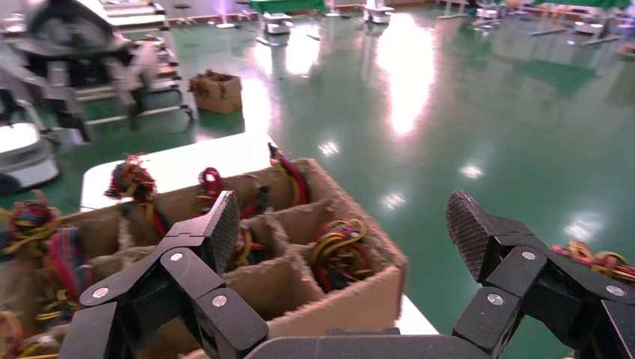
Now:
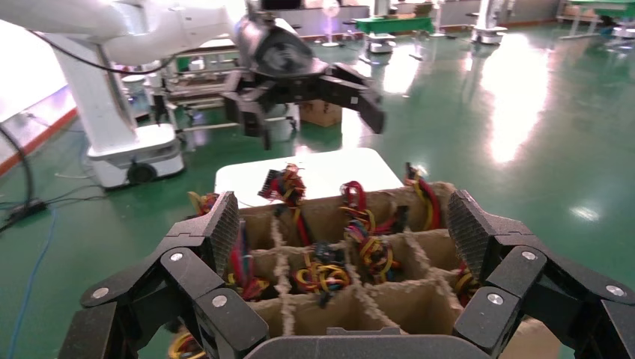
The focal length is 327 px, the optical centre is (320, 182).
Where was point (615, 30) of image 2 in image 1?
[478, 11]
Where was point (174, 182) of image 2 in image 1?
[49, 192]
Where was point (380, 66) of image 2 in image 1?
[279, 47]
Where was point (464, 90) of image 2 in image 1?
[362, 68]
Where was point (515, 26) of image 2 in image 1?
[400, 6]
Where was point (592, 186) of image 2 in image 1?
[469, 148]
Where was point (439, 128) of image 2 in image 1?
[339, 106]
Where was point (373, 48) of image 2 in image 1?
[270, 29]
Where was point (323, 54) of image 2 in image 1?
[219, 37]
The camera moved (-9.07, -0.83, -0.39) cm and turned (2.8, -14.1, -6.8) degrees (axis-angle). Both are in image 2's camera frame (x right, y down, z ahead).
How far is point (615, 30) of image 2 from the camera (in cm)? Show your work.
In image 1: (478, 11)
Lens distortion: small
With the camera's turn undone = (478, 11) rotated by (-2.8, 14.1, 6.8) degrees = (610, 30)
Disparity in x = 610 − 615 = -5 px, too small to triangulate
Depth by eye ≈ 667.5 cm
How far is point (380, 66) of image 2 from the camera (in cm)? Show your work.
In image 1: (279, 47)
Lens distortion: small
With the camera's turn undone = (279, 47) rotated by (-2.8, 14.1, 6.8) degrees = (375, 66)
Disparity in x = 375 − 380 = -5 px, too small to triangulate
Depth by eye ≈ 522.1 cm
